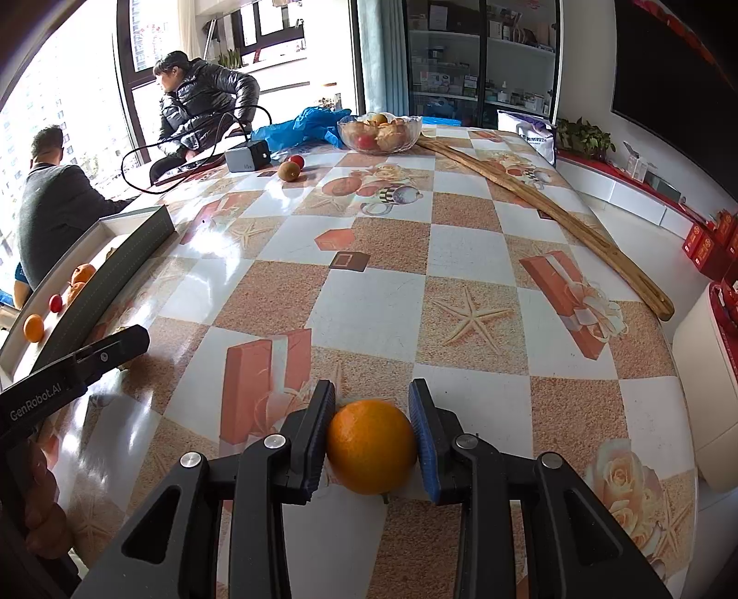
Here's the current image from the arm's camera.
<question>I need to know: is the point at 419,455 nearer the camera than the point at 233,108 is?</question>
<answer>yes</answer>
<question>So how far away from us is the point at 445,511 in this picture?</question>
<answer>roughly 9.2 cm</answer>
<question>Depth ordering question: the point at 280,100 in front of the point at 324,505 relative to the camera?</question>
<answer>no</answer>
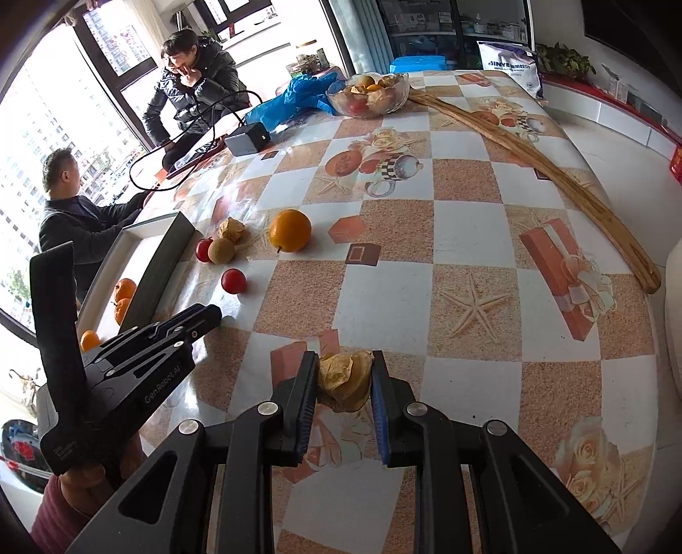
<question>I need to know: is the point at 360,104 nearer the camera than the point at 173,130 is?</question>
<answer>yes</answer>
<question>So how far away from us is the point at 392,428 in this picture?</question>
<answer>roughly 6.9 cm</answer>
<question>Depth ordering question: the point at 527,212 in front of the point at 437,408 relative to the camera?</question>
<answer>no</answer>
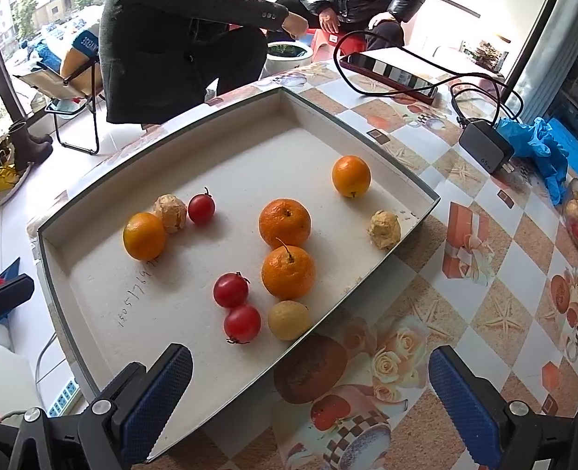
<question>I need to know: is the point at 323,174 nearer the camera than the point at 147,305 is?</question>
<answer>no</answer>
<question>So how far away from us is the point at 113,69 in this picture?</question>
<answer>roughly 60.0 cm</answer>
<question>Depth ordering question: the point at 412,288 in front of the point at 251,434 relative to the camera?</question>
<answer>no</answer>
